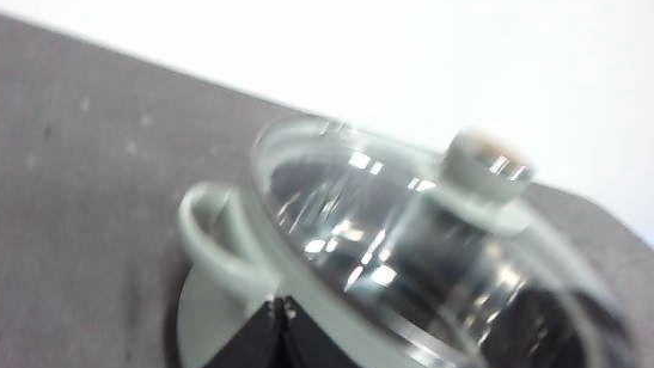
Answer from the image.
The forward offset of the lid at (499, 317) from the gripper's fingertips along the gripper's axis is 8.6 in.
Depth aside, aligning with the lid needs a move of 6.1 in to the right and 5.4 in down.
